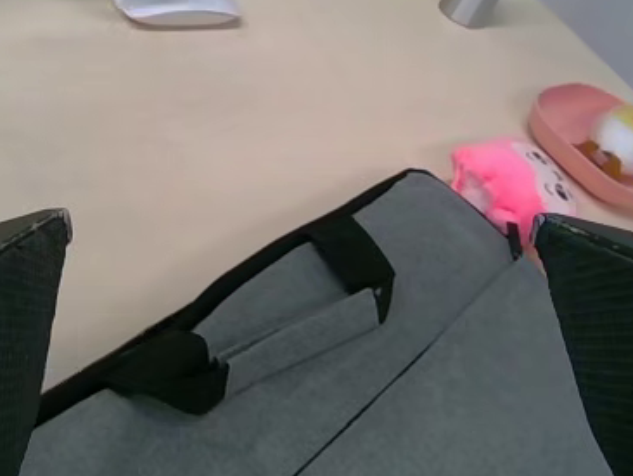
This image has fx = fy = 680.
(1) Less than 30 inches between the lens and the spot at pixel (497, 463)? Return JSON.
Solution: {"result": true}
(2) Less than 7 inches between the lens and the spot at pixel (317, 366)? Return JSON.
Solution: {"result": false}
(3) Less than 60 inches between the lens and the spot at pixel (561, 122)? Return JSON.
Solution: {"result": true}
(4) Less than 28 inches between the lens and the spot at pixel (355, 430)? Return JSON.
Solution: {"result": true}
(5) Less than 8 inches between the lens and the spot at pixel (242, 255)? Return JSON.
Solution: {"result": false}
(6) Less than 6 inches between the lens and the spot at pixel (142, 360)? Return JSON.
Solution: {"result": false}
